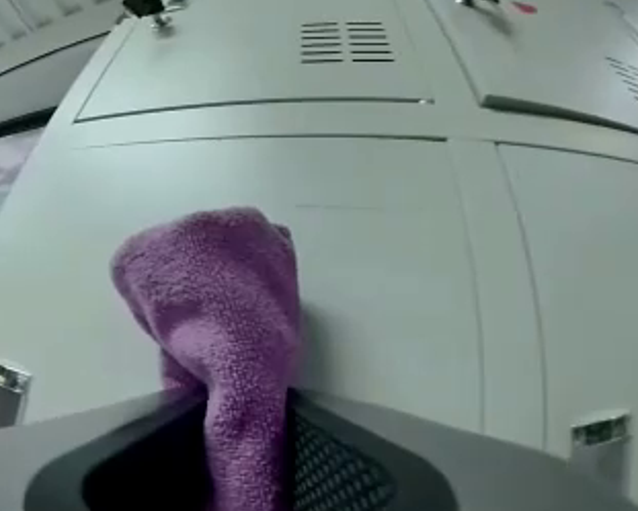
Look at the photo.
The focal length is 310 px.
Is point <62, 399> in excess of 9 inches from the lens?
no
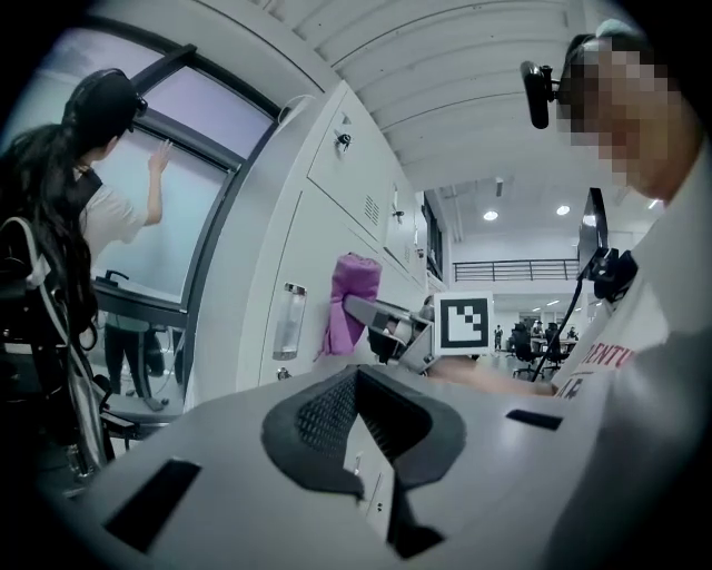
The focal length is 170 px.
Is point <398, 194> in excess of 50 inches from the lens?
no
